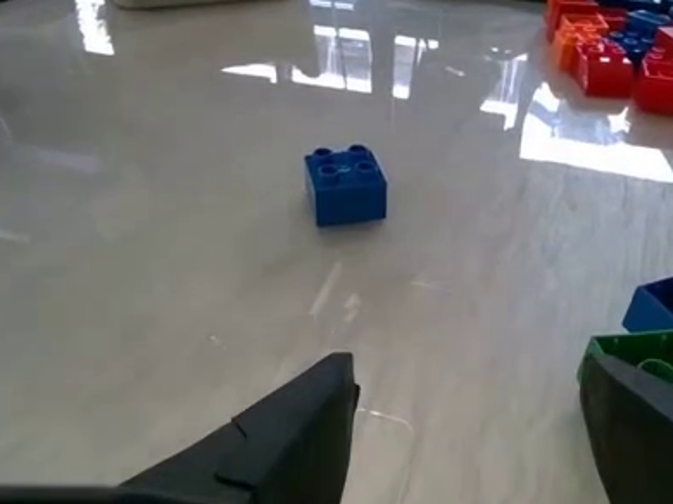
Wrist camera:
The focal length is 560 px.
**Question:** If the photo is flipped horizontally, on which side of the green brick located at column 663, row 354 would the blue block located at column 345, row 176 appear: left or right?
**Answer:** right

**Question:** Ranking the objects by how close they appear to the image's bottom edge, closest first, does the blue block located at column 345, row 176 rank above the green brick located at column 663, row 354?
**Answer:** no

